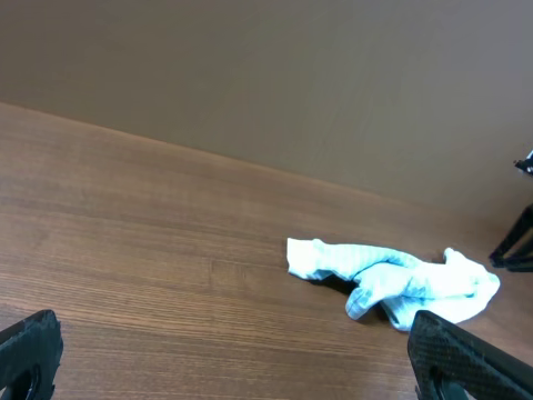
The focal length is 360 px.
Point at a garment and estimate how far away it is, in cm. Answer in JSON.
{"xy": [451, 288], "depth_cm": 39.9}
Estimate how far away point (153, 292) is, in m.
0.323
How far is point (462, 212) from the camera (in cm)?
75.9
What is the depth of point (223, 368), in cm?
28.1
